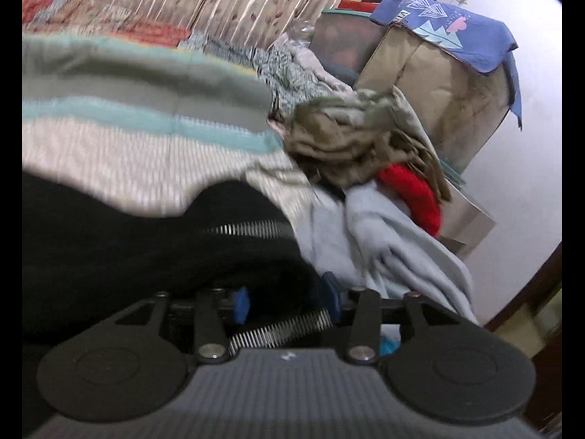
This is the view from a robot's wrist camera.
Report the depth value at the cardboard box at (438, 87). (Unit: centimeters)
Approx. 48.9 cm
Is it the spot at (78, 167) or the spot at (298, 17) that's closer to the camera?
The spot at (78, 167)
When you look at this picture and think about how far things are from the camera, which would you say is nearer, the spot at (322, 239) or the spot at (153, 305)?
The spot at (153, 305)
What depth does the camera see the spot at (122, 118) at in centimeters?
Approx. 28.3 cm
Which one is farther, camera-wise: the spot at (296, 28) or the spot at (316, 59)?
The spot at (296, 28)
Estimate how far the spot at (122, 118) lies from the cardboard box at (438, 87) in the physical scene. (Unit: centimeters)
Approx. 66.3 cm
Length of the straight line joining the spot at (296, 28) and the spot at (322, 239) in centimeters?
Approx. 126.4 cm
